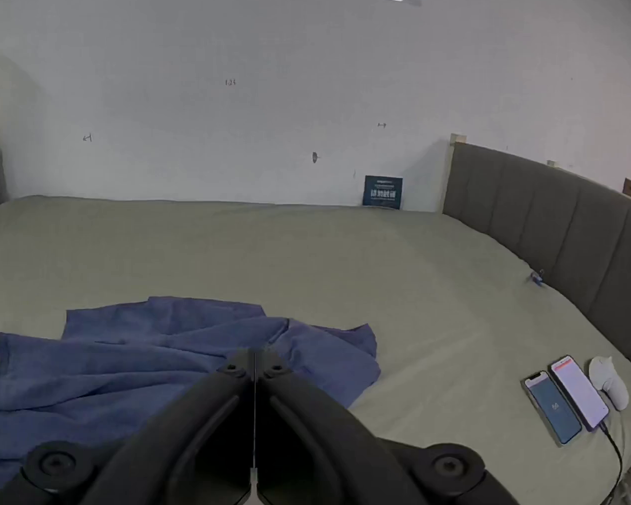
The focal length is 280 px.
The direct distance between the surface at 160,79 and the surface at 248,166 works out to 19.9 in.
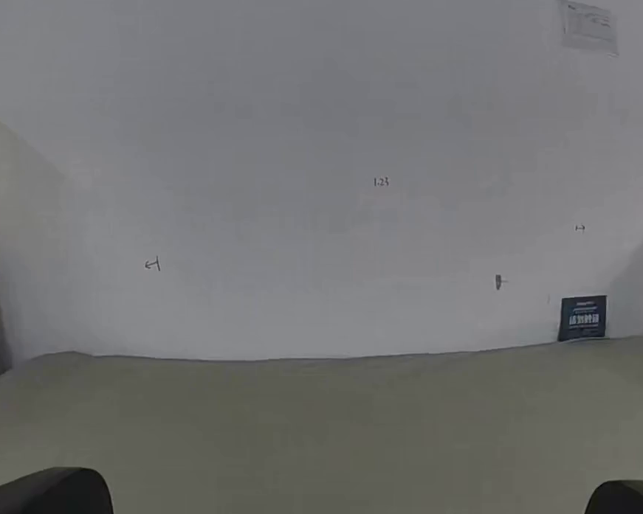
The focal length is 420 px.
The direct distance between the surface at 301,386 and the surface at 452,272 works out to 20.5 in.
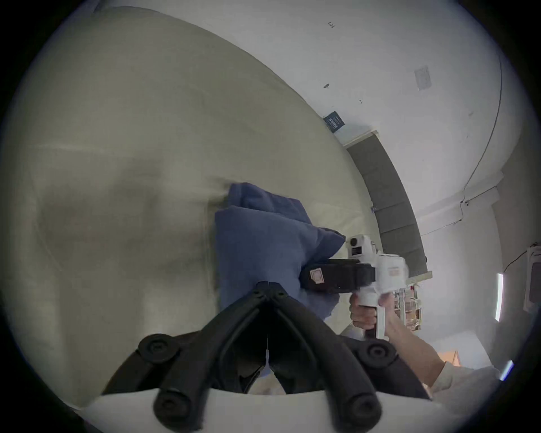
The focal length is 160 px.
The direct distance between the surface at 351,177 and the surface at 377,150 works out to 21.6 in.
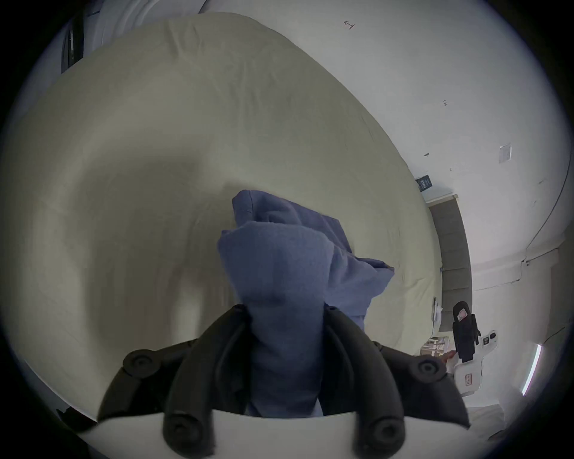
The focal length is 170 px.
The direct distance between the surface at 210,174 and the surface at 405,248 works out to 21.0 in.
